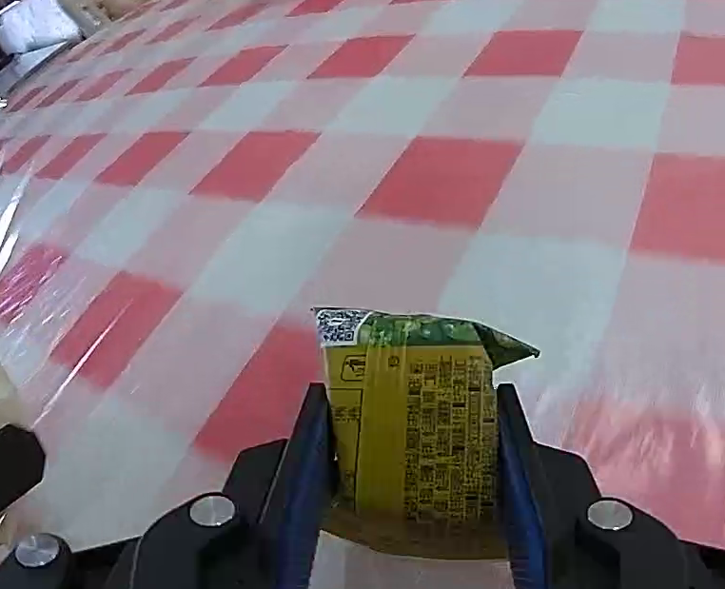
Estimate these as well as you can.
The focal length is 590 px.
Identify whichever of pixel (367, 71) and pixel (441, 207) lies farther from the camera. Between pixel (367, 71) and pixel (441, 207), the greater distance from the camera belongs to pixel (367, 71).
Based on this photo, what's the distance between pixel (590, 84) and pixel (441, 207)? The distance separating pixel (590, 84) and pixel (441, 207) is roughly 106 millimetres.
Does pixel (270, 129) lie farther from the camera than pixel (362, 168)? yes
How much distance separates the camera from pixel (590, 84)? The distance from the camera to pixel (590, 84) comes out to 252 millimetres.
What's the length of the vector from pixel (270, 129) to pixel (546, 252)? As the crow flies, pixel (270, 129) to pixel (546, 252) is 191 millimetres.
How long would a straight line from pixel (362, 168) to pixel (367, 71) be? As the crow flies, pixel (362, 168) to pixel (367, 71) is 106 millimetres.
